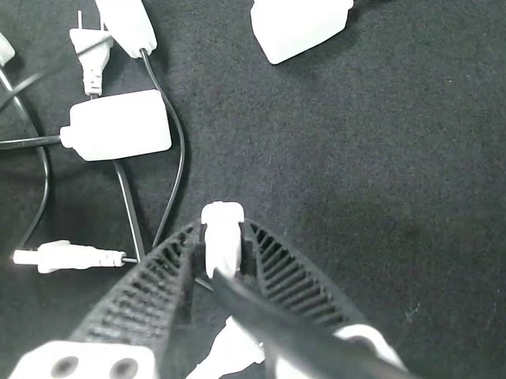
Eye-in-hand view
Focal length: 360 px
Question: Find the distance between the white socket located at <118, 124> and the camera. [meters] A rough figure will do.
Answer: 0.19 m

Question: Tell me how long the white socket located at <118, 124> is, end to end. [meters] A rough figure will do.
Answer: 0.06 m

Question: Find the depth of the white two-prong plug located at <223, 234>. [meters] A rough figure will do.
Answer: 0.12 m

Question: Could a parallel gripper set to 0.06 m close around the white socket located at <118, 124>?
Answer: yes

Question: What is the true 3D distance from the white socket located at <118, 124> to the loose plug located at <88, 52>? [meters] A rough figure will do.
Answer: 0.06 m

